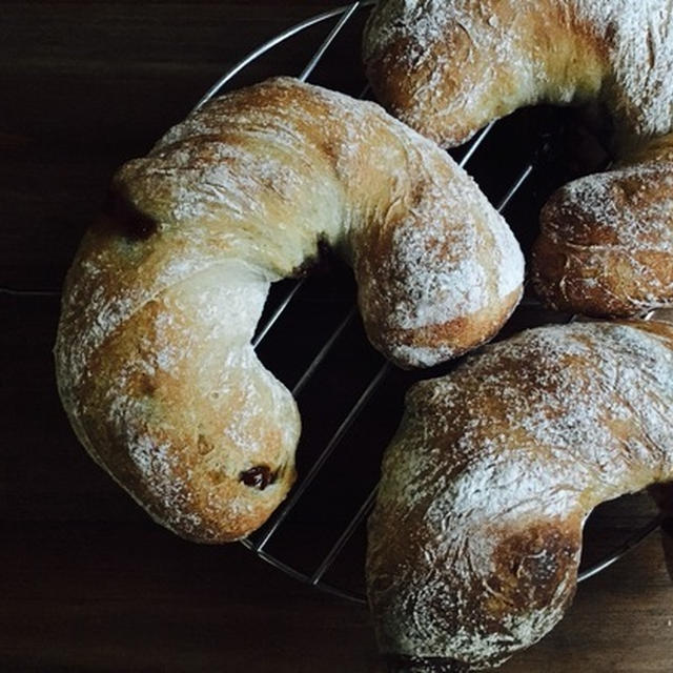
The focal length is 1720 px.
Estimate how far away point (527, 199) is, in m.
0.562
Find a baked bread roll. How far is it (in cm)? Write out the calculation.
Location: (220, 278)
Endpoints: (84, 445), (428, 142)
Size in pixels = sqrt((428 - 84)^2 + (445 - 142)^2) = 458 px
Physical size: about 13.5 cm
Distance = focal length * physical size / size in pixels = 1720 * 13.5 / 458 = 50.7 cm
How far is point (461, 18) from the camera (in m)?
0.535
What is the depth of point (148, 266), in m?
0.500
